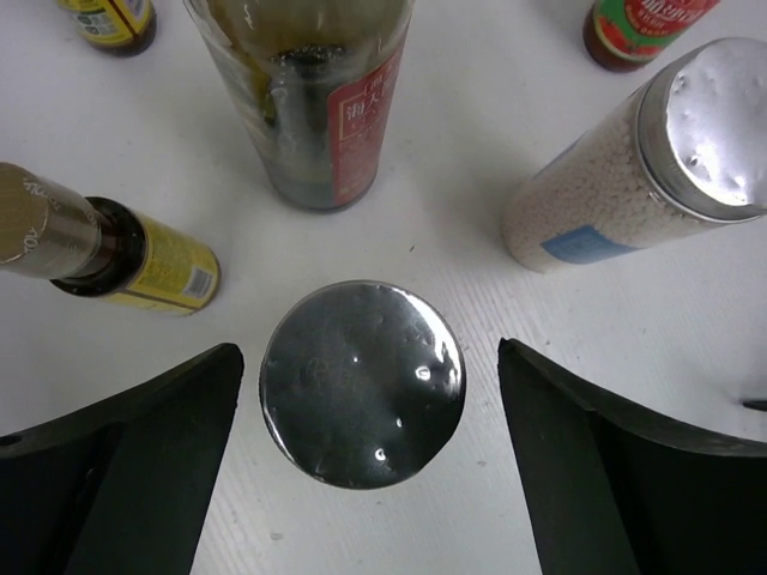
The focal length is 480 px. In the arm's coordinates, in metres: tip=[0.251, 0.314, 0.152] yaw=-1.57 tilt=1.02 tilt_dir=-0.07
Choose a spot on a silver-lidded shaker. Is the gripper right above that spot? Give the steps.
Silver-lidded shaker: pixel (362, 401)
Spot straight below the gripper: (369, 352)
Error right in the picture ~ -0.004 m
Error up in the picture ~ -0.013 m
Picture right, in the arm's axes = (cos(yaw), sin(yaw)) = (cos(-1.57), sin(-1.57)) = (0.001, -1.000)
Picture up, in the arm's axes = (-sin(yaw), cos(yaw)) = (1.000, 0.001)
Move = error right * picture right + error up * picture up = -0.004 * (0.001, -1.000) + (-0.013) * (1.000, 0.001) = (-0.013, 0.004) m
Goal = tip + move = (0.251, 0.314) + (-0.013, 0.004) = (0.238, 0.318) m
Distance to move = sqrt((-0.013)**2 + 0.004**2) = 0.014 m
Lined up (within 0.02 m)? 0.014 < 0.02, so yes
